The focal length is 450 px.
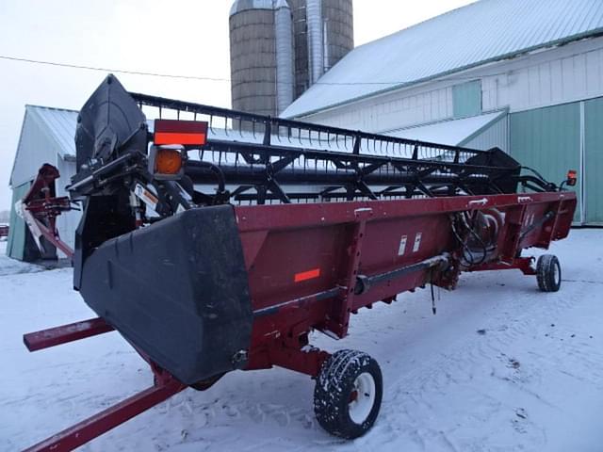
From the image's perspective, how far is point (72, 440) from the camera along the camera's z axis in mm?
1740

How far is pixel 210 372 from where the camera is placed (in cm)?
180

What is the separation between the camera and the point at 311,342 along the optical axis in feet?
12.5

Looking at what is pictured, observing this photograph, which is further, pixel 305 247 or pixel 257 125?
pixel 257 125

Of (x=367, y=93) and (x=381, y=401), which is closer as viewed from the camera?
(x=381, y=401)

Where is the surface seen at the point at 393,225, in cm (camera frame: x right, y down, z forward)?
(61, 0, 297)

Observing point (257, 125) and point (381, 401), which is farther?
point (257, 125)

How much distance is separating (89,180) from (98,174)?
112 millimetres

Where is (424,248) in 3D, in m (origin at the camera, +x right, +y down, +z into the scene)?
(0.96, 0.17, 3.49)

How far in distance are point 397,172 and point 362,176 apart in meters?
0.80

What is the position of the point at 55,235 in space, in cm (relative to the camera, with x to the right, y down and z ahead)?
(-272, 11, 493)

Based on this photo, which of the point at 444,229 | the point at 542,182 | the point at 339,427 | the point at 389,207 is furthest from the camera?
the point at 542,182

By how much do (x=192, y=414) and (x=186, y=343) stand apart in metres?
1.10

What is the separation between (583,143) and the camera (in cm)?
1167

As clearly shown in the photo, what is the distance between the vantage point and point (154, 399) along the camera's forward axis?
2.04m

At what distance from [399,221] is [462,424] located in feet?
4.16

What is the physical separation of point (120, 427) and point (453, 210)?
2674mm

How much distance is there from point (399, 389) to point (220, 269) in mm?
1760

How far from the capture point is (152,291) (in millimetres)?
1871

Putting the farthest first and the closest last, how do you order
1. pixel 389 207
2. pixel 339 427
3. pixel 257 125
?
1. pixel 257 125
2. pixel 389 207
3. pixel 339 427

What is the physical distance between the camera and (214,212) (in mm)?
1748

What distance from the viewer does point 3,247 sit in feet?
54.0

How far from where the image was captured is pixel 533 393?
110 inches
